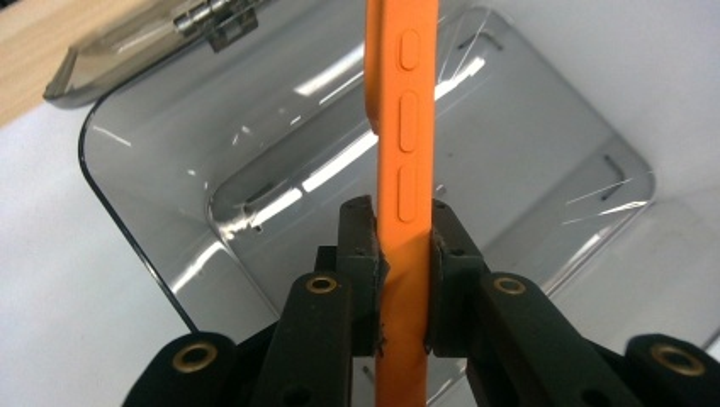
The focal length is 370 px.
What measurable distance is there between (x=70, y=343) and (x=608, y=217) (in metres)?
0.304

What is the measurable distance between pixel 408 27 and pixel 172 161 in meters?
0.178

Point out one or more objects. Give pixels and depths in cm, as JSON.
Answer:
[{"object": "orange case", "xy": [406, 170], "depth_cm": 8.2}]

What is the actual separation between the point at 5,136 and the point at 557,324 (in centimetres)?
28.7

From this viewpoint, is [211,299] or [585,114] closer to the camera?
[211,299]

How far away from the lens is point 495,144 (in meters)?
0.222

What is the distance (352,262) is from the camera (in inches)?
3.02

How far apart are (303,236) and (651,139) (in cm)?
22.1

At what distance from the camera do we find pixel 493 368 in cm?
6.8

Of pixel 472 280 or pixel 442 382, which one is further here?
pixel 442 382

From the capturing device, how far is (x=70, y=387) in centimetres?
18.6

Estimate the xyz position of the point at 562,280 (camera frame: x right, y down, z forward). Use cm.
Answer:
(11.4, 4.3, 20.6)

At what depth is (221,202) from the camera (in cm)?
20.8

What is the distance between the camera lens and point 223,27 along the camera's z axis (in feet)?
0.410

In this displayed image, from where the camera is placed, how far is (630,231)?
21.4cm

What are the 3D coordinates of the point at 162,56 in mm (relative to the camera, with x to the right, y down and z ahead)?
(-66, -49, 122)

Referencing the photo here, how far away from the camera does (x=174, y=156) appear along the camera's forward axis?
213mm

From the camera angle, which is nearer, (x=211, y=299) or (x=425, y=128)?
(x=425, y=128)
